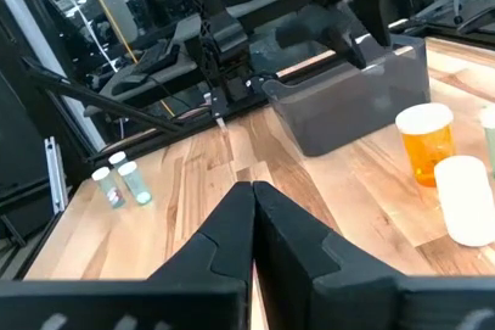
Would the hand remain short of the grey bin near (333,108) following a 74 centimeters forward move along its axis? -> No
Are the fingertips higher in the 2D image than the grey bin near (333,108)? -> No
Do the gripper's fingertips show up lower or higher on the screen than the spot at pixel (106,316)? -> Higher
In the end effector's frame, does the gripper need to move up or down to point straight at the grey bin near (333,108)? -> Down
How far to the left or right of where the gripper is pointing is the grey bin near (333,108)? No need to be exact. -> 12 centimeters right
